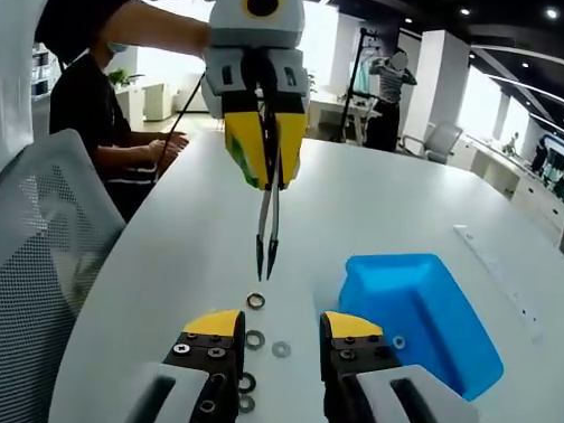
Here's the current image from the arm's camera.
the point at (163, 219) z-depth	30.2 cm.
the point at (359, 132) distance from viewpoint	219.2 cm.
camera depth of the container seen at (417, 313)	21.7 cm.
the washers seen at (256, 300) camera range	22.1 cm.
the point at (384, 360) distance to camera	6.3 cm.
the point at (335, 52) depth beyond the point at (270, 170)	338.3 cm.
